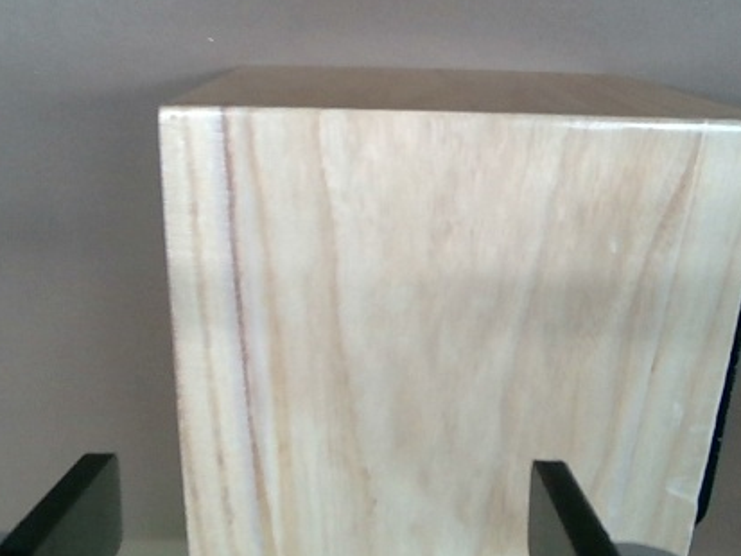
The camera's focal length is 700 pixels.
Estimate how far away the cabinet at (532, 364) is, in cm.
32.5
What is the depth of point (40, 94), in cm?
49.2
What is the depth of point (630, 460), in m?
0.339
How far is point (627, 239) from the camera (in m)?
0.303
